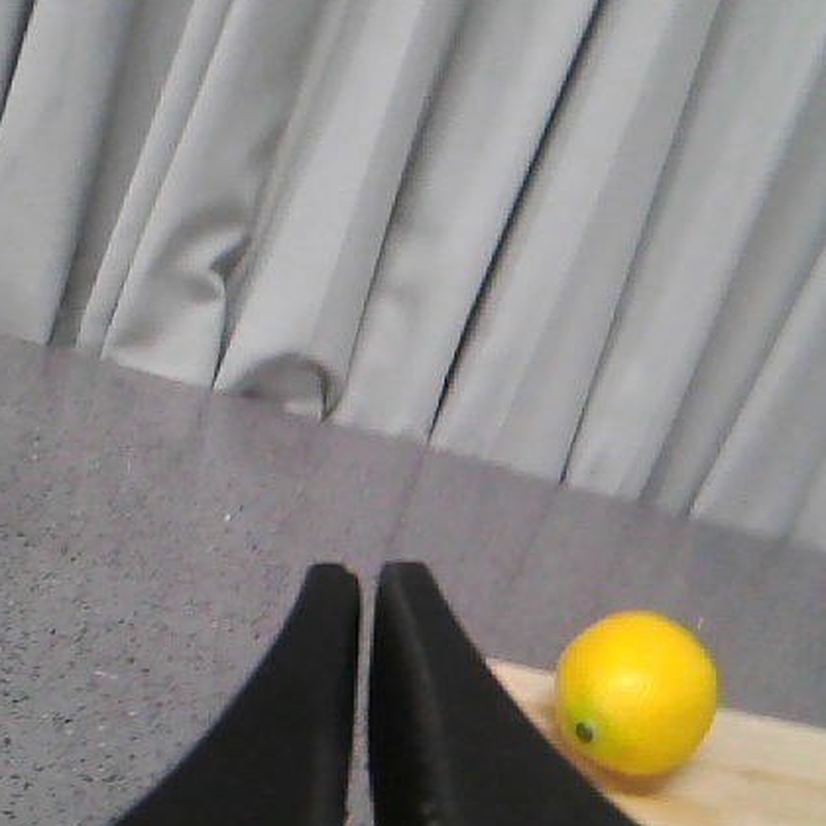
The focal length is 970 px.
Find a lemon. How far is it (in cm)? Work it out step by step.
Location: (638, 693)
Opposite edges: (599, 765), (671, 620)
Span in pixels = sqrt((671 - 599)**2 + (765 - 620)**2) = 162 px
Actual span ~ 7.3 cm
Distance = focal length * actual span / span in pixels = 970 * 7.3 / 162 = 43.7 cm
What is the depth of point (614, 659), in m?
0.424
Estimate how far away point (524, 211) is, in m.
0.753
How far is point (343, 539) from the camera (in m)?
0.609
